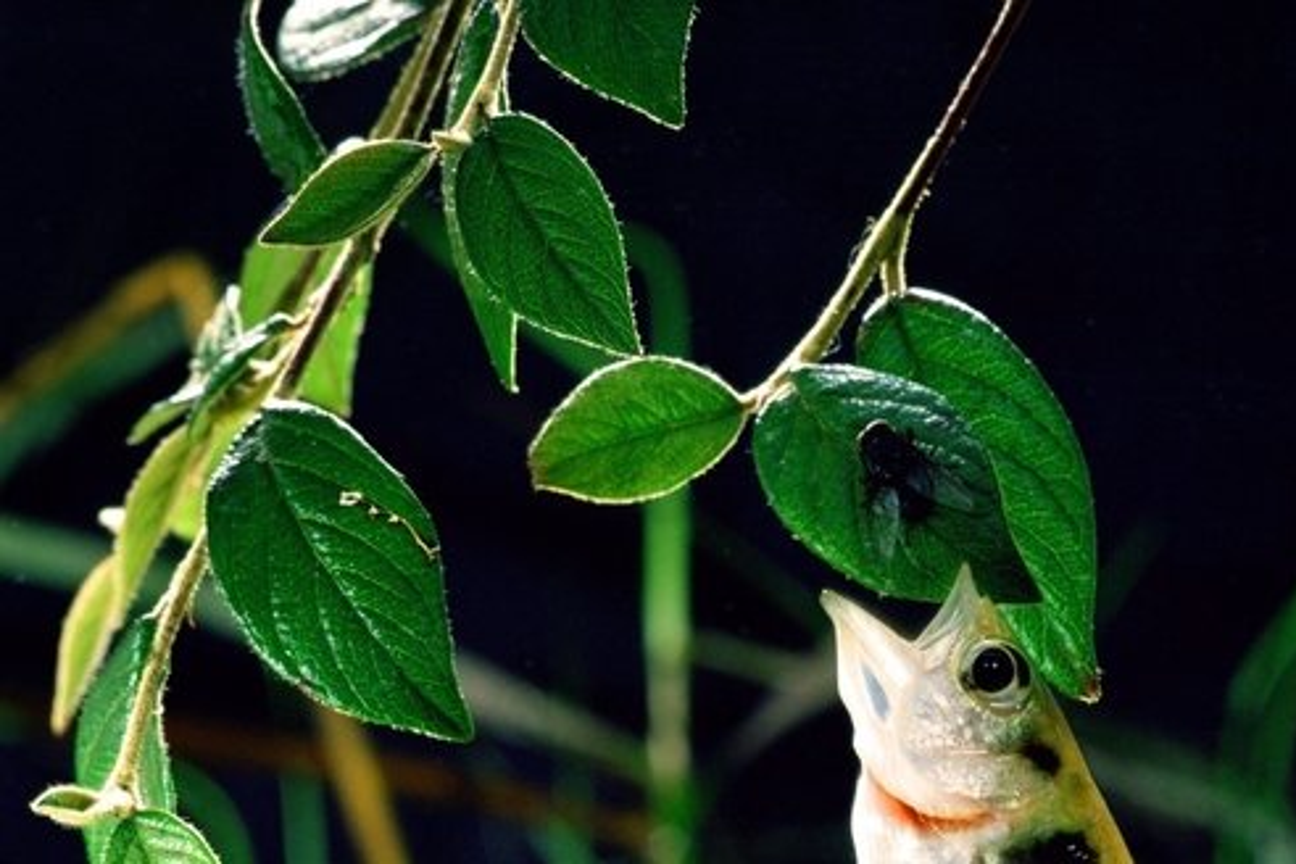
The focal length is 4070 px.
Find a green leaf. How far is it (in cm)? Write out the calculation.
Pixel: (1015, 454)
Edge pixels: (925, 291), (1094, 691)
Apparent size = √((1094 − 925)² + (691 − 291)²) = 434 px
Physical size ≈ 3.3 cm
Depth = focal length × physical size / apparent size = 4070 × 3.3 / 434 = 30.9 cm
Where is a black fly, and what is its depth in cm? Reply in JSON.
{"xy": [902, 483], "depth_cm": 28.6}
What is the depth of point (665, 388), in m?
0.29
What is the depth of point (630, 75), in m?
0.29
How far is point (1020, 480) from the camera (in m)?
0.31
